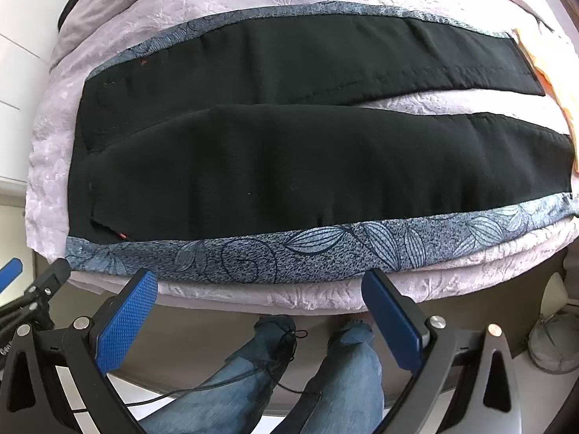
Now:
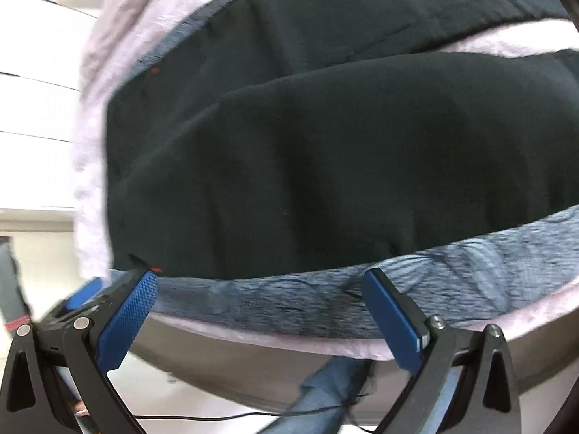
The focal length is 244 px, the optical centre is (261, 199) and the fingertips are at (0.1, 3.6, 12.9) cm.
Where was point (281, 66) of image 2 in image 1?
[259, 91]
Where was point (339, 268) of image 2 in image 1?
[283, 232]
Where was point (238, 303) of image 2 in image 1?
[205, 258]
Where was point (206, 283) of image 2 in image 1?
[178, 243]
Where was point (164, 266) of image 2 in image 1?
[136, 232]
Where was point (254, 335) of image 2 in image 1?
[211, 289]
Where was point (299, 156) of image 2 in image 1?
[268, 158]
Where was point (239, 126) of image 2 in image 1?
[226, 130]
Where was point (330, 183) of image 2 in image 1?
[285, 177]
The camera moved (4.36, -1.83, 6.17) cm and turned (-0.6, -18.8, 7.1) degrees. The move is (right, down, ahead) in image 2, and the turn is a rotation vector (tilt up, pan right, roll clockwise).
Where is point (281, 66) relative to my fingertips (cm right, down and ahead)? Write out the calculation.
In image 1: (259, 91)
Lens distortion: too large to triangulate
Depth by eye ~ 15.5 cm
Right of the camera ~ 1.4 cm
Down from the camera ~ -9.6 cm
From the fingertips = (right, down, depth) - fingertips = (1.4, -9.6, 15.5) - (0.1, 3.6, 12.9) = (1.3, -13.2, 2.6) cm
Between the fingers? no
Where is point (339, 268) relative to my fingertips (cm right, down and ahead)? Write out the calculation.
In image 1: (283, 232)
Lens distortion: too large to triangulate
Depth by eye ~ 12.2 cm
Right of the camera ~ 4.2 cm
Down from the camera ~ 3.7 cm
From the fingertips = (right, down, depth) - fingertips = (4.2, 3.7, 12.2) - (0.1, 3.6, 12.9) = (4.1, 0.1, -0.7) cm
Between the fingers? maybe
